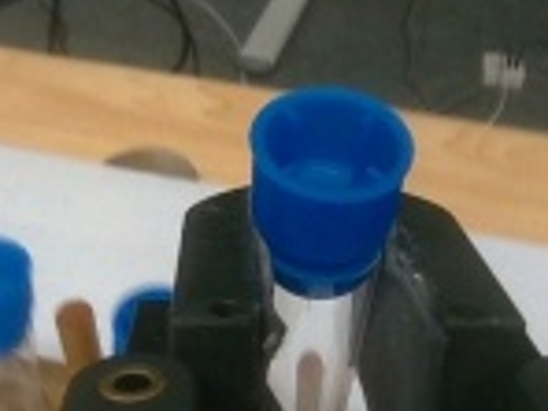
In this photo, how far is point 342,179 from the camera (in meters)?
0.08

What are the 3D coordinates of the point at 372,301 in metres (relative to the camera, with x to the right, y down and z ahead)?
(0.011, 0.010, 0.088)

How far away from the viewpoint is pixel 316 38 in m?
1.59

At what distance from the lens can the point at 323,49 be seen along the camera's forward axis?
156.1 centimetres

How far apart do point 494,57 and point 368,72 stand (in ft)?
0.81

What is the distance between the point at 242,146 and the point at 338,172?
12.59 inches

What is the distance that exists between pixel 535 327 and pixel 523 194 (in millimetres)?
95

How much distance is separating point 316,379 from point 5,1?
175.9 cm

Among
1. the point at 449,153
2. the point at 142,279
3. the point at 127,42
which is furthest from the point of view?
the point at 127,42

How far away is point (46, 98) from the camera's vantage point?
42.0 centimetres

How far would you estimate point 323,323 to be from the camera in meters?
0.08

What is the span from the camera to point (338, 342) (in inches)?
3.35

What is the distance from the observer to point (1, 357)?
0.15 m

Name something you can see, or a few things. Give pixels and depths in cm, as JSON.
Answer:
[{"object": "blue-capped test tube", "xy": [323, 275], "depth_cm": 7.6}]

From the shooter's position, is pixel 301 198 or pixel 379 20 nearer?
pixel 301 198

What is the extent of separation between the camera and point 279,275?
0.08 m

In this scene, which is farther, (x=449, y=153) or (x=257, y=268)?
(x=449, y=153)

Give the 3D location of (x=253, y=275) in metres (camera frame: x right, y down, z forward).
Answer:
(-0.002, 0.007, 0.079)
